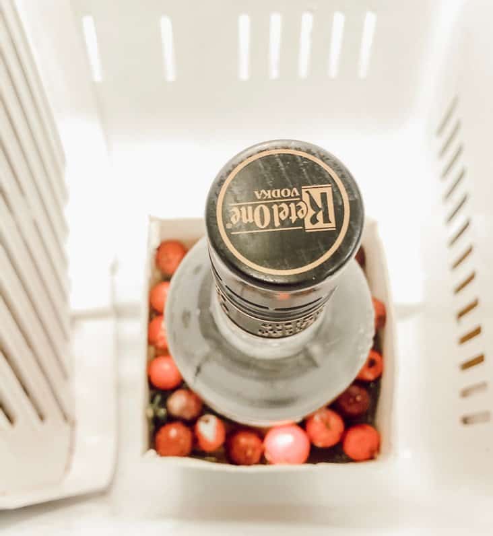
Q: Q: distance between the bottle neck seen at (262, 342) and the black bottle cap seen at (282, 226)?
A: 5.8 centimetres
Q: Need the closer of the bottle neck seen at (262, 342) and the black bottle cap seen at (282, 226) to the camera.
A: The black bottle cap
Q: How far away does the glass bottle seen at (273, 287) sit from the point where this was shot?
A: 22.2 centimetres
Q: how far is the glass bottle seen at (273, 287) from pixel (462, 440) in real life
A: 20.3 centimetres
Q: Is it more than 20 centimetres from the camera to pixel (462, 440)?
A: Yes
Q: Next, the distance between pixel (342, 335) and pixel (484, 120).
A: 11.8 centimetres
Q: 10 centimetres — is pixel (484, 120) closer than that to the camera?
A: No
